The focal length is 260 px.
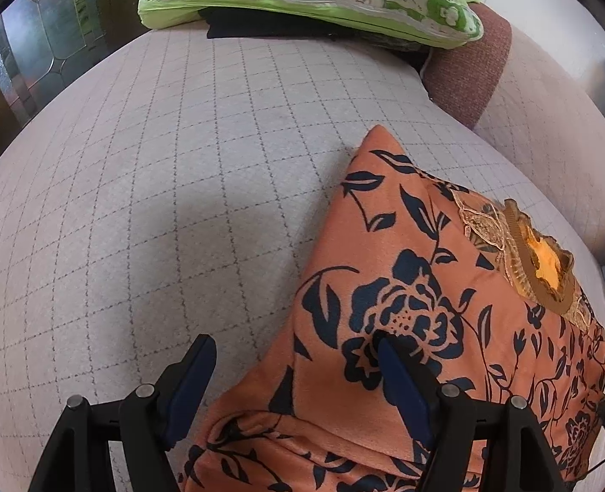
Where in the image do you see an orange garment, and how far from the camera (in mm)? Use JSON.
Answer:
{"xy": [402, 274], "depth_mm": 122}

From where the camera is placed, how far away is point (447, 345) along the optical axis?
11.5 cm

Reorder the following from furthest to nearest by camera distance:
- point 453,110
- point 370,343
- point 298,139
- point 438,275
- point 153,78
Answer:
point 453,110 > point 153,78 > point 298,139 > point 438,275 > point 370,343

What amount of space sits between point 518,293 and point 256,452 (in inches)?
8.44

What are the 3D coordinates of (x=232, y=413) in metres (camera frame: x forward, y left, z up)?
(0.098, 0.032, -0.076)

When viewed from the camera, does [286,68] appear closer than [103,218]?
No

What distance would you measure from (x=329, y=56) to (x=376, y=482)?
1.367 feet

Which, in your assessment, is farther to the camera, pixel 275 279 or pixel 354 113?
pixel 354 113

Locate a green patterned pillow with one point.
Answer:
[304, 1]

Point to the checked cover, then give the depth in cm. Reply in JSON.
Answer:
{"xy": [146, 189], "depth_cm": 16.3}

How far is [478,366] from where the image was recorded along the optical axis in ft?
0.38

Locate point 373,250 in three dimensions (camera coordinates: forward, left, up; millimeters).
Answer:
(124, -34, -2)

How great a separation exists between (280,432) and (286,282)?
82 mm

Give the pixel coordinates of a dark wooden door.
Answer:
(18, 62)

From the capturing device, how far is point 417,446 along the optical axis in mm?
90

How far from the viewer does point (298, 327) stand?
0.385 feet

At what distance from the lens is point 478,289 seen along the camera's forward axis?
0.15 metres

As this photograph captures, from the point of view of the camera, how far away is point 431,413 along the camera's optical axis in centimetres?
6.1

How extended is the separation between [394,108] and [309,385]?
293 mm

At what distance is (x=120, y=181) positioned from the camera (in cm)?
16.4

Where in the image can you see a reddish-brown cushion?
(466, 74)

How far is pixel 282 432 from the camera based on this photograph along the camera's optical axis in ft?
0.32
